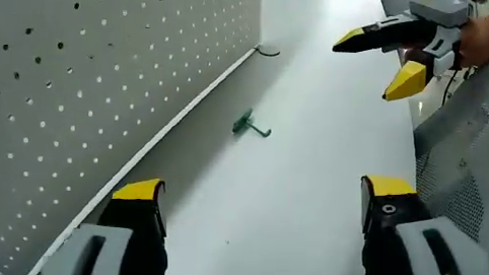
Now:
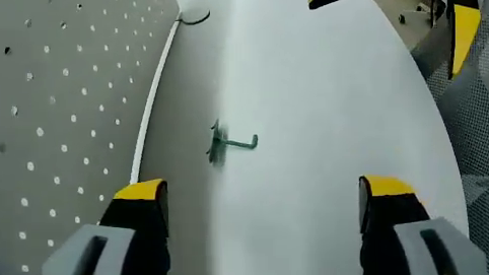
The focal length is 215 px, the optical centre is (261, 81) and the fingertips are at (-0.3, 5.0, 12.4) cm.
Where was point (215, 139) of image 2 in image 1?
[242, 120]
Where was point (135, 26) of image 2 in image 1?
[219, 40]
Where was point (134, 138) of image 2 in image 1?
[175, 112]
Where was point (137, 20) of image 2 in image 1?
[222, 36]
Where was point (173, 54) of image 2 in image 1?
[239, 69]
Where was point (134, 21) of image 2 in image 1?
[220, 36]
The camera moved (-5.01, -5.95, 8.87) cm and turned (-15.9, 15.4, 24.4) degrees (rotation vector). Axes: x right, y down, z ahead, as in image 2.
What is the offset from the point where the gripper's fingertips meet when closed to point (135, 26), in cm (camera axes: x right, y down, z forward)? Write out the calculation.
Match in image 1: (219, 40)
Lens distortion: too large to triangulate
Depth: about 21.8 cm
Right of the camera: about -15.0 cm
Down from the camera: about -6.5 cm
From the fingertips = (right, down, depth) - fingertips = (-15.0, -6.5, 21.8) - (-0.3, 5.0, 12.4) = (-14.7, -11.5, 9.4) cm
If I closed now, would that point be between the fingertips? no
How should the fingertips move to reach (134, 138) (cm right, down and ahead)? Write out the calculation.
Match in image 1: (175, 112)
Lens distortion: too large to triangulate
Depth: about 20.0 cm
Right of the camera: about -13.9 cm
Down from the camera: about 6.3 cm
From the fingertips = (right, down, depth) - fingertips = (-13.9, 6.3, 20.0) - (-0.3, 5.0, 12.4) = (-13.6, 1.3, 7.6) cm
If I closed now, would that point be between the fingertips? no
